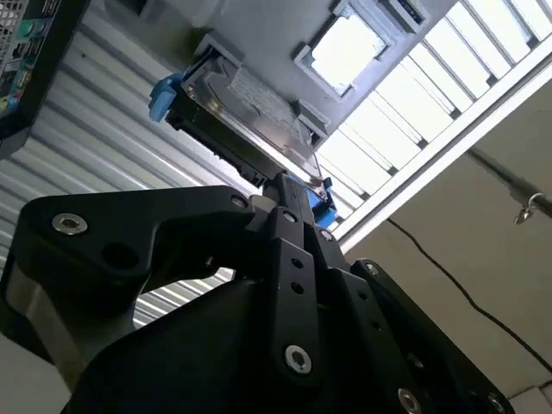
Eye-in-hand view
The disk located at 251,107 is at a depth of 8.1 inches.
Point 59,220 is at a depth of 2.7 inches.
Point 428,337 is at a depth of 3.6 inches.
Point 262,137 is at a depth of 7.2 inches.
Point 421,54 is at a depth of 11.5 inches.
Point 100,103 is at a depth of 12.1 inches.
